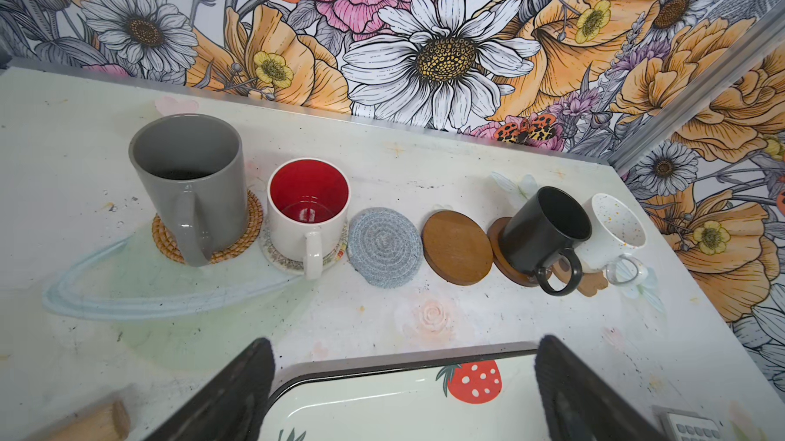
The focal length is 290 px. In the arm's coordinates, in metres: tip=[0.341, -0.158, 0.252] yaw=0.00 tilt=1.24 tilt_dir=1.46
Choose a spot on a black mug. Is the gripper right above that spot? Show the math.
Black mug: at (549, 226)
Where the gripper would land: (321, 438)
Error right in the picture ≈ 0.231 m
Error up in the picture ≈ 0.188 m
Picture right, in the arm's axes = (cos(yaw), sin(yaw)) = (cos(0.00), sin(0.00)) = (1.000, 0.000)
Picture up, in the arm's axes = (-sin(yaw), cos(yaw)) = (0.000, 1.000)
Move = error right · picture right + error up · picture up = 0.231 · (1.000, 0.000) + 0.188 · (0.000, 1.000) = (0.231, 0.188) m
Goal = tip + move = (0.341, -0.158) + (0.231, 0.188) = (0.572, 0.030) m
Distance to move = √(0.231² + 0.188²) = 0.298 m
Lined up (within 0.02 m)? 0.298 ≥ 0.02, so no
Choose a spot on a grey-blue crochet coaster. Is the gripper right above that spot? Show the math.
Grey-blue crochet coaster: at (384, 238)
Where the gripper would land: (321, 438)
Error right in the picture ≈ 0.045 m
Error up in the picture ≈ 0.198 m
Picture right, in the arm's axes = (cos(yaw), sin(yaw)) = (cos(0.00), sin(0.00)) = (1.000, 0.000)
Picture up, in the arm's axes = (-sin(yaw), cos(yaw)) = (0.000, 1.000)
Move = error right · picture right + error up · picture up = 0.045 · (1.000, 0.000) + 0.198 · (0.000, 1.000) = (0.045, 0.198) m
Goal = tip + move = (0.341, -0.158) + (0.045, 0.198) = (0.386, 0.040) m
Distance to move = √(0.045² + 0.198²) = 0.203 m
Lined up (within 0.02 m)? 0.203 ≥ 0.02, so no
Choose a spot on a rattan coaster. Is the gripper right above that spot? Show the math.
Rattan coaster: at (163, 238)
Where the gripper would land: (321, 438)
Error right in the picture ≈ -0.193 m
Error up in the picture ≈ 0.152 m
Picture right, in the arm's axes = (cos(yaw), sin(yaw)) = (cos(0.00), sin(0.00)) = (1.000, 0.000)
Picture up, in the arm's axes = (-sin(yaw), cos(yaw)) = (0.000, 1.000)
Move = error right · picture right + error up · picture up = -0.193 · (1.000, 0.000) + 0.152 · (0.000, 1.000) = (-0.193, 0.152) m
Goal = tip + move = (0.341, -0.158) + (-0.193, 0.152) = (0.148, -0.006) m
Distance to move = √((-0.193)² + 0.152²) = 0.246 m
Lined up (within 0.02 m)? 0.246 ≥ 0.02, so no
